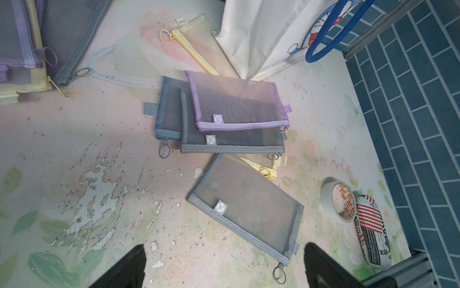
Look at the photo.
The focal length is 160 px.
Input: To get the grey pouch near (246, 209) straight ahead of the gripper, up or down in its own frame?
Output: down
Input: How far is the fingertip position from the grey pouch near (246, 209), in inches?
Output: 8.9 inches
